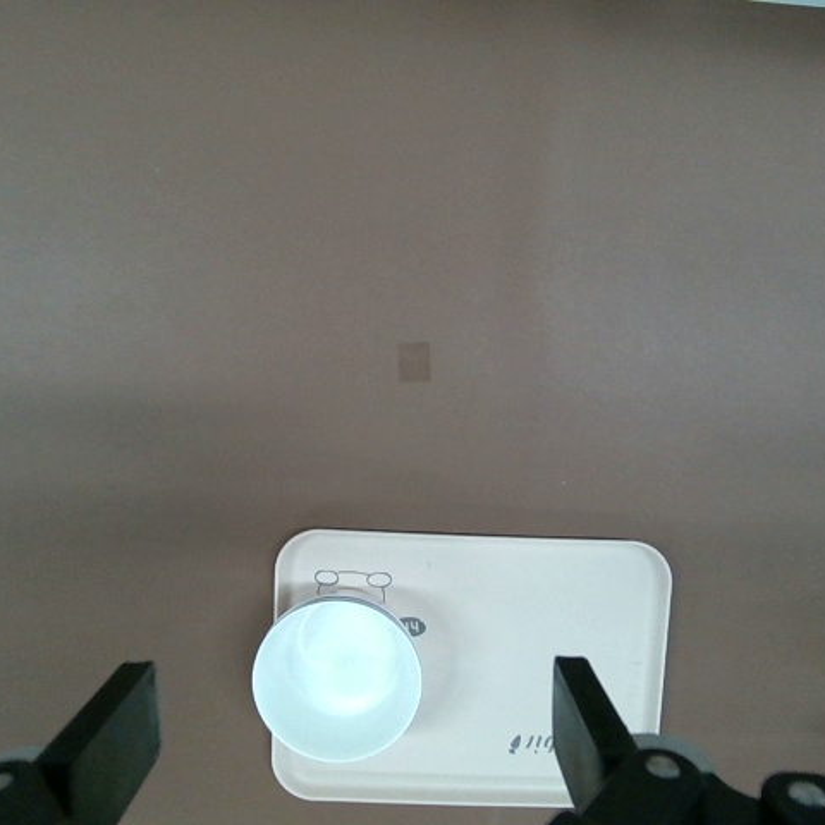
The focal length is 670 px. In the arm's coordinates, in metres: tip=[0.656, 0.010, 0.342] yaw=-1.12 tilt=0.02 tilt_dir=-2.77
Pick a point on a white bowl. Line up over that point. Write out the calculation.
White bowl: at (336, 666)
Where the gripper would land: (388, 452)
Offset right in the image ≈ -0.043 m
Offset up in the image ≈ -0.160 m
Image right, in the arm's axes = (cos(yaw), sin(yaw)) = (cos(-1.12), sin(-1.12)) = (0.436, -0.900)
Image up, in the arm's axes = (-sin(yaw), cos(yaw)) = (0.900, 0.436)
Move = offset right × image right + offset up × image up = -0.043 × (0.436, -0.900) + (-0.160) × (0.900, 0.436) = (-0.163, -0.031) m
Goal = tip + move = (0.656, 0.010) + (-0.163, -0.031) = (0.493, -0.021) m
Distance to move = √((-0.163)² + (-0.031)²) = 0.166 m
Lined up to begin with (within 0.02 m)? 0.166 ≥ 0.02, so no
